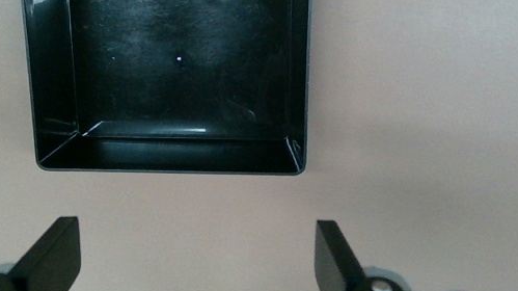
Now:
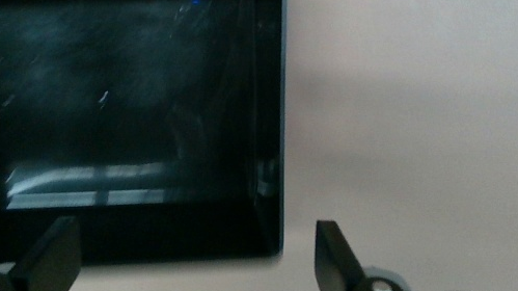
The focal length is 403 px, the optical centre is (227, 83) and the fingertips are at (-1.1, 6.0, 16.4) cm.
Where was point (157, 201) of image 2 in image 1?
[214, 136]
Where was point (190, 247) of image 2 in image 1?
[238, 163]
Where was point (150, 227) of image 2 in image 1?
[209, 151]
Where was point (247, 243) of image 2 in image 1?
[279, 163]
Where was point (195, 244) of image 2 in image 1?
[242, 162]
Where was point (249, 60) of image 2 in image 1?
[287, 33]
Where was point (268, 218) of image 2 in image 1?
[295, 149]
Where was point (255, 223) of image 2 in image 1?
[286, 154]
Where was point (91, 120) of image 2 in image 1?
[170, 73]
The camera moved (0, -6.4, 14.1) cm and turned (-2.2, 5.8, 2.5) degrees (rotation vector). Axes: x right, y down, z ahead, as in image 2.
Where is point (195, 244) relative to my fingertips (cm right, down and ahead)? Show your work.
In image 1: (242, 162)
Lens distortion: small
With the camera's turn undone = (242, 162) rotated by (2.2, -5.8, -2.5) degrees = (204, 146)
Disparity in y = 146 − 244 = -98 px
Pixels from centre = 146 − 83 = 63 px
Depth = (focal length × move down − pixels from centre × move ahead) ÷ disparity = (403 × (-6.4) − 63 × 14.1) ÷ (-98) = (-2579.2 − 888.3) ÷ (-98) = -3467.5 ÷ (-98) = 35.4 cm
Right of the camera = (x − centre x) × depth ÷ focal length = (195 − 227) × 35.4 ÷ 403 = -2.8 cm
Down from the camera = (y − centre y) × depth ÷ focal length = (244 − 83) × 35.4 ÷ 403 = 14.1 cm
From the fingertips = (right, down, depth) − fingertips = (-2.8, 14.1, 35.4) − (-1.1, 6.0, 16.4) = (-1.7, 8.1, 19.0) cm
Between the fingers? no
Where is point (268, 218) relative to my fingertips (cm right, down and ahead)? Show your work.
In image 1: (295, 149)
Lens distortion: small
With the camera's turn undone = (295, 149) rotated by (2.2, -5.8, -2.5) degrees = (256, 130)
Disparity in y = 130 − 218 = -88 px
Pixels from centre = 130 − 83 = 47 px
Depth = (focal length × move down − pixels from centre × move ahead) ÷ disparity = (403 × (-6.4) − 47 × 14.1) ÷ (-88) = (-2579.2 − 662.7) ÷ (-88) = -3241.9 ÷ (-88) = 36.8 cm
Right of the camera = (x − centre x) × depth ÷ focal length = (268 − 227) × 36.8 ÷ 403 = 3.7 cm
Down from the camera = (y − centre y) × depth ÷ focal length = (218 − 83) × 36.8 ÷ 403 = 12.3 cm
From the fingertips = (right, down, depth) − fingertips = (3.7, 12.3, 36.8) − (-1.1, 6.0, 16.4) = (4.8, 6.3, 20.4) cm
Between the fingers? no
